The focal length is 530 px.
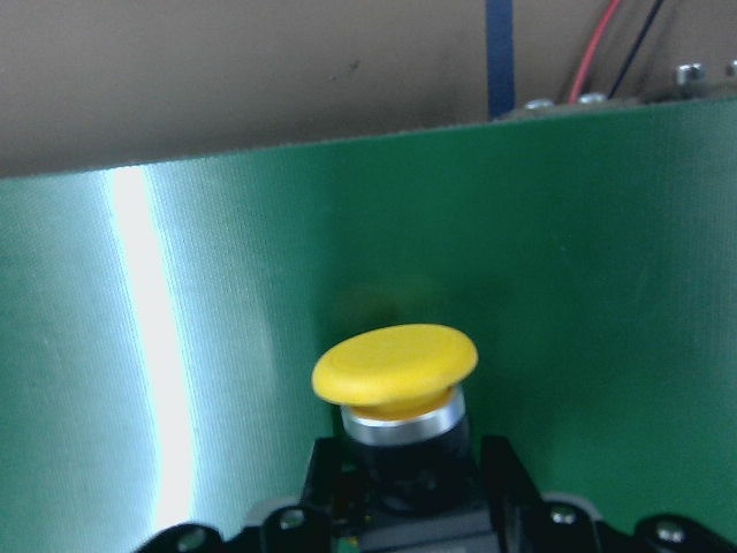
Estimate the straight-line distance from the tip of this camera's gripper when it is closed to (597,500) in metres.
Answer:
0.058

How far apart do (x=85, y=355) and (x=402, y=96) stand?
5.63 inches

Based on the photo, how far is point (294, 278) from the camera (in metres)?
0.150

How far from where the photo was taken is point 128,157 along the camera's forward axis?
21.3 cm

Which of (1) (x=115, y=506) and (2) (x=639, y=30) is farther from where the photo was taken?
(2) (x=639, y=30)

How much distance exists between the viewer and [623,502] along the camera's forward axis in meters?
0.162

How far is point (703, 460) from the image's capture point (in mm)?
160

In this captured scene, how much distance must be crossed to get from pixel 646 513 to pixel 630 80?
15.5cm

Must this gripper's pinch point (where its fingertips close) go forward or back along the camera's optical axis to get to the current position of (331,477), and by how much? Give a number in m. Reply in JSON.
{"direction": "back", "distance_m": 0.027}

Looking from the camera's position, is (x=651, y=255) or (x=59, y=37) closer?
(x=651, y=255)

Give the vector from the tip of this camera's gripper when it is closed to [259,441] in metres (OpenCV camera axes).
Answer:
(-0.046, -0.009, 0.000)

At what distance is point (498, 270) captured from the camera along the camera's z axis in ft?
0.491

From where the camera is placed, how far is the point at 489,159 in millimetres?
142

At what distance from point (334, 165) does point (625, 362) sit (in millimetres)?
101

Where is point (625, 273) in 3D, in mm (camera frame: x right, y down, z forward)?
(70, 0, 149)

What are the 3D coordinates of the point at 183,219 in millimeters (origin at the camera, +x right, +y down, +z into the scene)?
(-53, -15, 147)

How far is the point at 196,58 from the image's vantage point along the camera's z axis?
0.206 meters

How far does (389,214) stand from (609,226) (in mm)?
61

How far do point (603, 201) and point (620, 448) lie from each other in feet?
0.245

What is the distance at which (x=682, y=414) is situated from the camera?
15.7 cm

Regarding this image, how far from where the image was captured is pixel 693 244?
0.148 metres

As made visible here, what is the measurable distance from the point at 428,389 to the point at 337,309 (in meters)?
0.041

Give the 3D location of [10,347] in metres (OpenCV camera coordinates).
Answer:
(-0.107, 0.022, 0.155)

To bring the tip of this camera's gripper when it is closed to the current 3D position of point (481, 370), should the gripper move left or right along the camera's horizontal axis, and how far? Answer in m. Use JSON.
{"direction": "right", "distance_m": 0.020}
